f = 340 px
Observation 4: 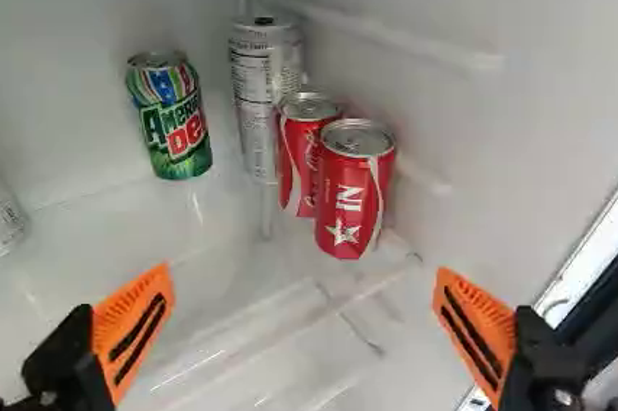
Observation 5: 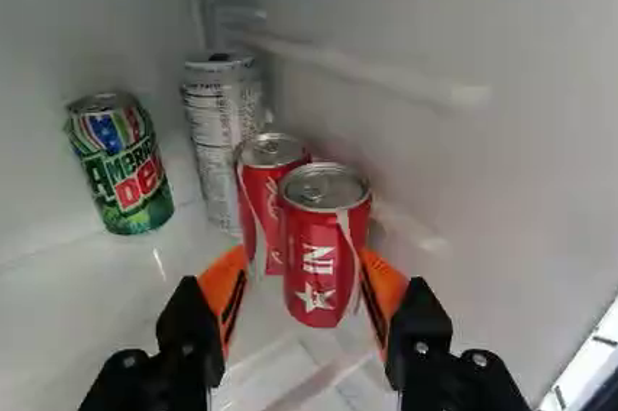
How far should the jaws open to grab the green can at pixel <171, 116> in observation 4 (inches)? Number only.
2.4
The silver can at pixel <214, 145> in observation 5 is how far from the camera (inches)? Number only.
10.7
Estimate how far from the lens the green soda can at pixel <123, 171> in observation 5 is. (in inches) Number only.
11.3
